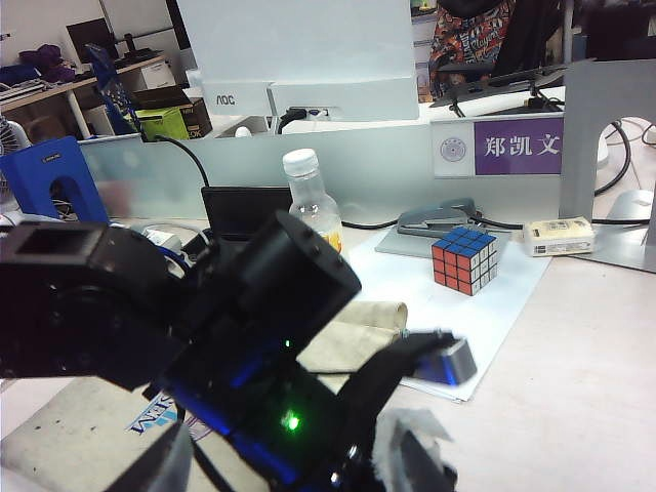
From the viewpoint, point (190,22) is farther than point (467,152) by approximately 32 centimetres.
The distance from point (484,448) to point (467,152) is 42 centimetres.
The depth of point (371,191) minus the depth of point (283,350) comes out to 55 centimetres.
In the depth comparison of point (446,358) and point (56,253), the closer one is point (56,253).
Seen from the camera, point (484,448) lies at a depth of 41 centimetres.
The estimated distance from point (190,22) to point (446,358) is 98 centimetres.
